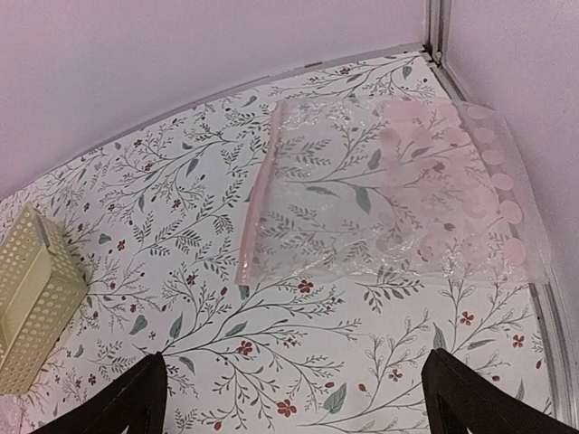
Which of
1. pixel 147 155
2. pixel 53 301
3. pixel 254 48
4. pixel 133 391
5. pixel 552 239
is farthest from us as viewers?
pixel 147 155

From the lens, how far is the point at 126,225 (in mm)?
416

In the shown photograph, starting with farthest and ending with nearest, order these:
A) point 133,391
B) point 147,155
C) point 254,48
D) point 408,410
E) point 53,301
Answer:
point 147,155
point 254,48
point 53,301
point 408,410
point 133,391

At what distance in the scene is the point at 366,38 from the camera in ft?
1.43

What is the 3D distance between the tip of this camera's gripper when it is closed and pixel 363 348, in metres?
0.20

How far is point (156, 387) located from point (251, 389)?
227 mm

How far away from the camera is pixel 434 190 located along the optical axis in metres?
0.31

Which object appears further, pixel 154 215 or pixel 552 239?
pixel 154 215

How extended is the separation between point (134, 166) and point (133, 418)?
0.47 meters

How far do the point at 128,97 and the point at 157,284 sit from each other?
1.117ft

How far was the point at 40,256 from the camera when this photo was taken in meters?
0.45

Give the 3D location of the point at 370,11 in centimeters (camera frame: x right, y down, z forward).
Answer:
(12.2, -31.2, 38.9)

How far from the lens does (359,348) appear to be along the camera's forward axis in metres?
0.27

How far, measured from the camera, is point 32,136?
48.7cm

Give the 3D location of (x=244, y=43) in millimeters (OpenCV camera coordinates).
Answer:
(-71, -266, 424)

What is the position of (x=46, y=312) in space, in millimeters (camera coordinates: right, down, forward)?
(-345, 137, 327)

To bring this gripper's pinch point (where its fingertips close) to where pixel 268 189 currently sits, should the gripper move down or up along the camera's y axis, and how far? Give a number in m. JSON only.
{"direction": "up", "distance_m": 0.084}

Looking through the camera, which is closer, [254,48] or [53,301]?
[53,301]

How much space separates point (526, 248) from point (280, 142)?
1.039 feet

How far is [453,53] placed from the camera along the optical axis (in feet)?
1.33

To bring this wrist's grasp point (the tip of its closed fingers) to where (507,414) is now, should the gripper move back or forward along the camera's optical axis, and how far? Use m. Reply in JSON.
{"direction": "back", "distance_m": 0.044}

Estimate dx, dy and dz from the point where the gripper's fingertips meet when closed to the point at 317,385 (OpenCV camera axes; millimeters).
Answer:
(25, 111, 171)

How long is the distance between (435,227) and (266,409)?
25.2cm

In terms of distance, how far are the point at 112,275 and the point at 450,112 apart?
512 millimetres

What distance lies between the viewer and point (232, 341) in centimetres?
30.5

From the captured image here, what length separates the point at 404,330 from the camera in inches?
10.47

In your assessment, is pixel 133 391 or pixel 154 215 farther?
pixel 154 215
